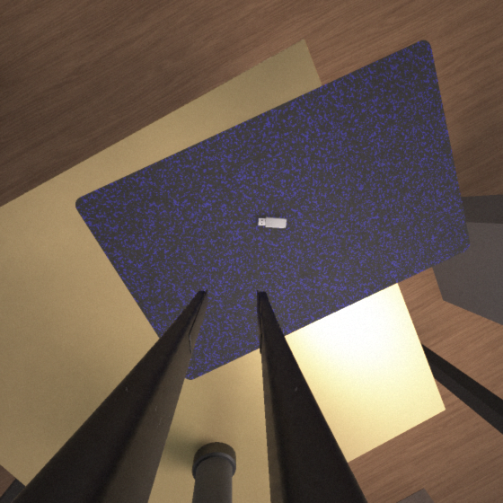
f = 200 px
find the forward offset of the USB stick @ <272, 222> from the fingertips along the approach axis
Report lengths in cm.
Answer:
21.6
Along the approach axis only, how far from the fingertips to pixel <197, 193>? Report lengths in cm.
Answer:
21.8
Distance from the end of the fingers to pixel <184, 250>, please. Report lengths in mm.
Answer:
229
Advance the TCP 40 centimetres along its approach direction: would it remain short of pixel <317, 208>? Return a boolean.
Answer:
False
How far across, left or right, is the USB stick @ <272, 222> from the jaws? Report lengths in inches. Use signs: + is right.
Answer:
2.0
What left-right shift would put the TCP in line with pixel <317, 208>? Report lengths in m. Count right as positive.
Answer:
0.130
